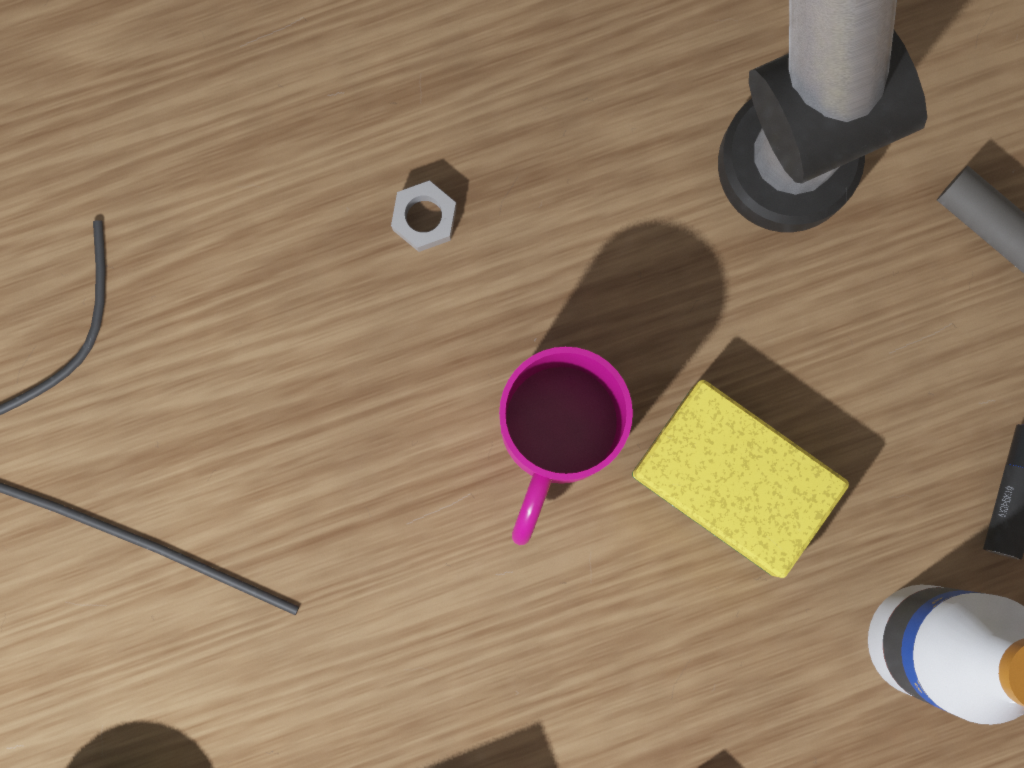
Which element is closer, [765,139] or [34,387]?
[765,139]

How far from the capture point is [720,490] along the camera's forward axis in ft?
3.224

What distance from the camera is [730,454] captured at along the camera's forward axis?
98.4 cm

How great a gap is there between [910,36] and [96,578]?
1.756 feet

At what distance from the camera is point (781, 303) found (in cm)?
102.7

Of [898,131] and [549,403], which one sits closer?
[898,131]

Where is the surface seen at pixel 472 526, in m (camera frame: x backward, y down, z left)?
(-1.018, 0.077, 0.021)

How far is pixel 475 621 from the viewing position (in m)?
1.015

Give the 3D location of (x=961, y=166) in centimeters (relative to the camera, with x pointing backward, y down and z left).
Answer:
(-103.2, -11.9, -24.7)

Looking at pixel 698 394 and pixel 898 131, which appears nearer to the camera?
pixel 898 131

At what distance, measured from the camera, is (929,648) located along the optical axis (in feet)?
2.864

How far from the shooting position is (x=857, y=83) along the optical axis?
815 mm

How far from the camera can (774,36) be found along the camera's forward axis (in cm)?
103.8

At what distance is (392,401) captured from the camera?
1023 mm

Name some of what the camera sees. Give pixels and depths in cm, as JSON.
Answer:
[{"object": "sponge", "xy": [740, 479], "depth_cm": 98.3}]

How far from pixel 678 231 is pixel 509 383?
15.8 cm

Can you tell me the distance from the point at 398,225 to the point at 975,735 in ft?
1.359
